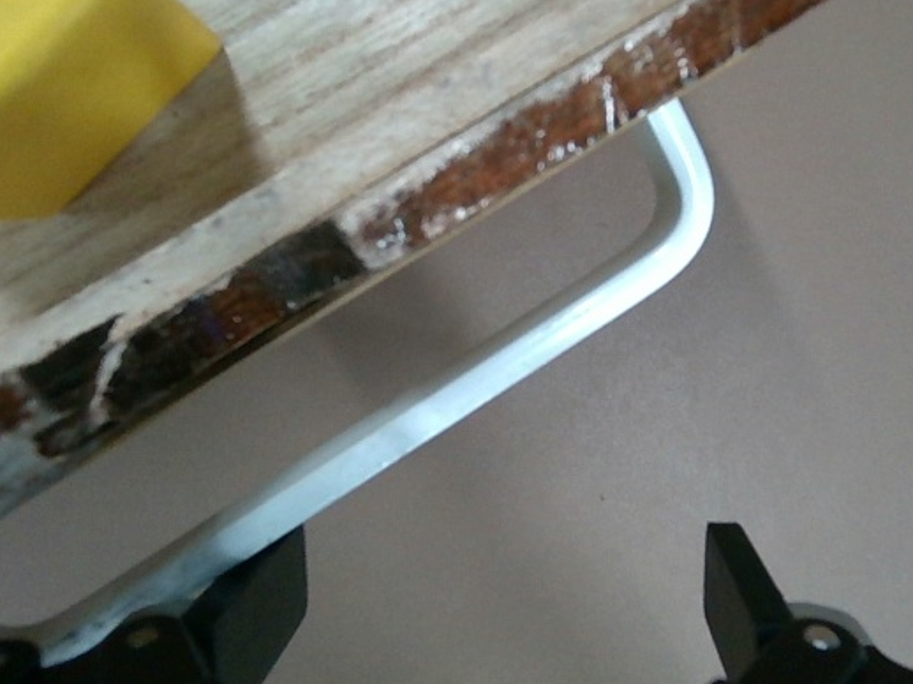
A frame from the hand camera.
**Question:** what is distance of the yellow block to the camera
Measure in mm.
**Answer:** Close to 95 mm.

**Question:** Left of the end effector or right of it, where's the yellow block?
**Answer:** Going by the photo, left.

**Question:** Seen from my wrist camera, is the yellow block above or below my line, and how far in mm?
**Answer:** That's 104 mm up, gripper frame.

